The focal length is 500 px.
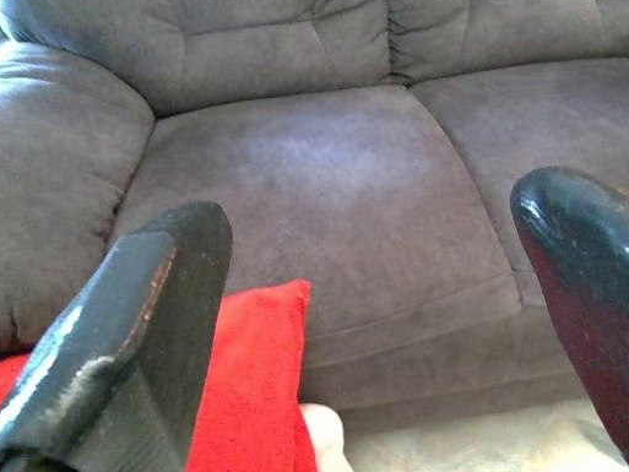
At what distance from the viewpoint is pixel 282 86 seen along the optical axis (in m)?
0.892

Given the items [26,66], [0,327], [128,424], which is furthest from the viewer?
[26,66]

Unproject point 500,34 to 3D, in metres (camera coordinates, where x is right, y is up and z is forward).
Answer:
(0.346, 0.374, 0.896)

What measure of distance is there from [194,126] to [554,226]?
0.799 meters

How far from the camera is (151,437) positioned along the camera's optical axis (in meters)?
0.067

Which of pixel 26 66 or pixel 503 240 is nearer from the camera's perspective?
pixel 503 240

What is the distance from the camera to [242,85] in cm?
87.9

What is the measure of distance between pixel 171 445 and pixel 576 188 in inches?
2.94

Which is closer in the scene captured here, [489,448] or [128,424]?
[128,424]

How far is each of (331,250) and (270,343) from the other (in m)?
0.146

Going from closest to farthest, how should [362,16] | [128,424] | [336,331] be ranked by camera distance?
[128,424], [336,331], [362,16]

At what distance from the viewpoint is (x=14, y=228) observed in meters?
0.504

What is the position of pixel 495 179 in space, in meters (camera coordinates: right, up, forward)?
(0.242, 0.076, 0.650)

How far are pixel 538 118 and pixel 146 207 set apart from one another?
0.580 meters

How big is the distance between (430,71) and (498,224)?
0.439 metres

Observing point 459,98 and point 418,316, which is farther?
point 459,98

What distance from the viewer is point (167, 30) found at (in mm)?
839

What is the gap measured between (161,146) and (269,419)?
0.497 meters

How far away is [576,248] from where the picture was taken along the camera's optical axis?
0.250ft

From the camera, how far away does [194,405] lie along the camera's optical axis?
0.078 metres

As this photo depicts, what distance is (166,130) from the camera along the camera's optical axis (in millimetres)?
840

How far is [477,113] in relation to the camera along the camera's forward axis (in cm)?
77.5

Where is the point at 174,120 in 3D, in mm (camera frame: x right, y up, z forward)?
(-243, 202, 868)
